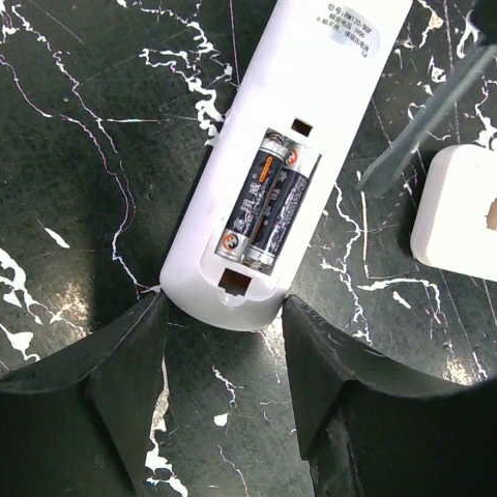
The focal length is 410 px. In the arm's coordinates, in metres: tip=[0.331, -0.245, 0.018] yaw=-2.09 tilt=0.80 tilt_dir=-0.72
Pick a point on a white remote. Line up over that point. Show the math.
White remote: pixel (304, 93)
Where the gripper would land: (223, 304)
Gap right in the image ≈ 0.024 m
Gap up in the image ≈ 0.073 m
Image right, in the arm's axes = (cos(yaw), sin(yaw)) = (cos(-2.09), sin(-2.09)) = (-0.496, -0.868)
Image up, in the arm's axes = (-sin(yaw), cos(yaw)) = (0.868, -0.496)
Move = gap right · image right + gap up · image up = 0.024 · (-0.496, -0.868) + 0.073 · (0.868, -0.496) = (0.051, -0.057) m
Goal = tip + move = (0.331, -0.245) + (0.051, -0.057) = (0.382, -0.302) m
Distance to move = √(0.051² + (-0.057)²) = 0.076 m
Lined up already (within 0.02 m)? 0.076 ≥ 0.02, so no
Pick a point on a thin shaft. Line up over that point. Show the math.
Thin shaft: pixel (418, 128)
Where the gripper would land: (223, 304)
Gap right in the image ≈ 0.081 m
Gap up in the image ≈ 0.069 m
Image right, in the arm's axes = (cos(yaw), sin(yaw)) = (cos(-2.09), sin(-2.09)) = (-0.496, -0.868)
Image up, in the arm's axes = (-sin(yaw), cos(yaw)) = (0.868, -0.496)
Move = gap right · image right + gap up · image up = 0.081 · (-0.496, -0.868) + 0.069 · (0.868, -0.496) = (0.020, -0.105) m
Goal = tip + move = (0.331, -0.245) + (0.020, -0.105) = (0.351, -0.350) m
Distance to move = √(0.020² + (-0.105)²) = 0.107 m
Lined up already (within 0.02 m)? 0.107 ≥ 0.02, so no
